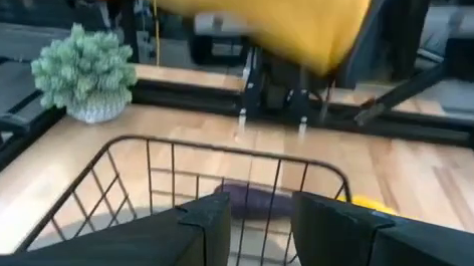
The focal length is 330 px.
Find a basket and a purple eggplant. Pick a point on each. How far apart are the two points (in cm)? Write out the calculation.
Basket: pixel (129, 167), depth ~ 48.8 cm
Purple eggplant: pixel (249, 199), depth ~ 39.9 cm
Gap in the image plane ~ 18.0 cm
Depth gap = 48.8 - 39.9 = 8.9 cm
Total distance = sqrt(gap in the image plane**2 + depth gap**2) = sqrt(18.0**2 + 8.9**2) = 20.1 cm
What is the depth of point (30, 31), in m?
3.282
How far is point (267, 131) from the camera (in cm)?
59.7
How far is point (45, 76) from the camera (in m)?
0.483
